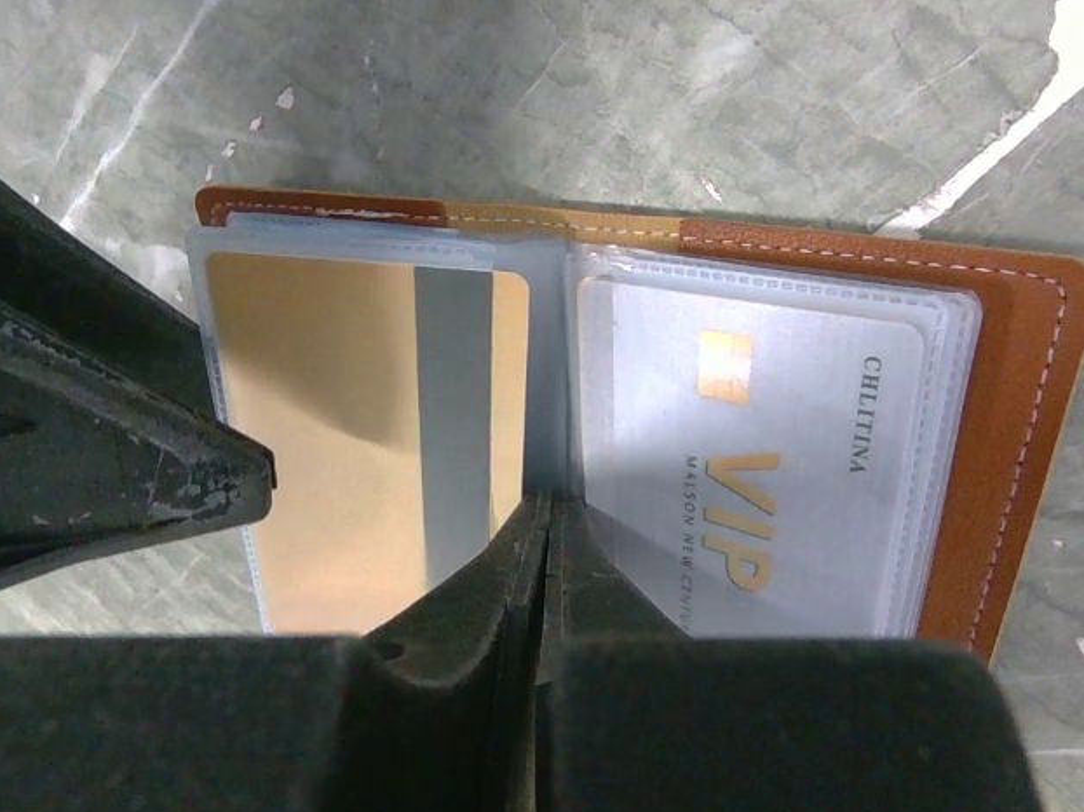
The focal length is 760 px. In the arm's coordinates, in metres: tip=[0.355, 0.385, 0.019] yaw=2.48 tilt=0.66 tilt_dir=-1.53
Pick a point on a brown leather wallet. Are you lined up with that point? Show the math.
Brown leather wallet: at (1037, 290)
Going straight down, the gripper lands at: (565, 496)
Offset right in the picture ≈ 0.075 m
Offset up in the picture ≈ 0.051 m
Picture right, in the arm's axes = (cos(yaw), sin(yaw)) = (cos(2.48), sin(2.48)) = (-0.789, 0.614)
Picture up, in the arm's axes = (-sin(yaw), cos(yaw)) = (-0.614, -0.789)
Move = offset right · picture right + offset up · picture up = 0.075 · (-0.789, 0.614) + 0.051 · (-0.614, -0.789) = (-0.090, 0.006) m
Goal = tip + move = (0.355, 0.385) + (-0.090, 0.006) = (0.265, 0.391) m
Distance to move = √((-0.090)² + 0.006²) = 0.090 m
Lined up (within 0.02 m)? 0.090 ≥ 0.02, so no
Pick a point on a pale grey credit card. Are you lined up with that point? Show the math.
Pale grey credit card: at (750, 399)
Going straight down, the gripper lands at: (565, 496)
Offset right in the picture ≈ 0.039 m
Offset up in the picture ≈ 0.033 m
Picture right, in the arm's axes = (cos(yaw), sin(yaw)) = (cos(2.48), sin(2.48)) = (-0.789, 0.614)
Picture up, in the arm's axes = (-sin(yaw), cos(yaw)) = (-0.614, -0.789)
Move = offset right · picture right + offset up · picture up = 0.039 · (-0.789, 0.614) + 0.033 · (-0.614, -0.789) = (-0.051, -0.002) m
Goal = tip + move = (0.355, 0.385) + (-0.051, -0.002) = (0.304, 0.383) m
Distance to move = √((-0.051)² + (-0.002)²) = 0.051 m
Lined up (within 0.02 m)? 0.051 ≥ 0.02, so no
